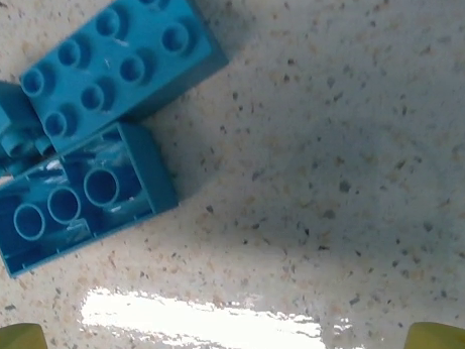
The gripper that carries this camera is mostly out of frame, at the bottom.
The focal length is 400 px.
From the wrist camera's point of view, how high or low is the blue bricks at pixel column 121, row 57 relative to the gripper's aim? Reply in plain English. In the wrist view, the vertical jog that puts the tool tip in line with the blue bricks at pixel column 121, row 57 is 5.7 centimetres up.
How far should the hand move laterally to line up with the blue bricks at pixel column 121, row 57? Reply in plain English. Taken left-right from the claw, the blue bricks at pixel column 121, row 57 are located 3.2 centimetres to the left.
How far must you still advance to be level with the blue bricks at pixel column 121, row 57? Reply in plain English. To be level with the blue bricks at pixel column 121, row 57, the gripper must still advance 6.2 centimetres.
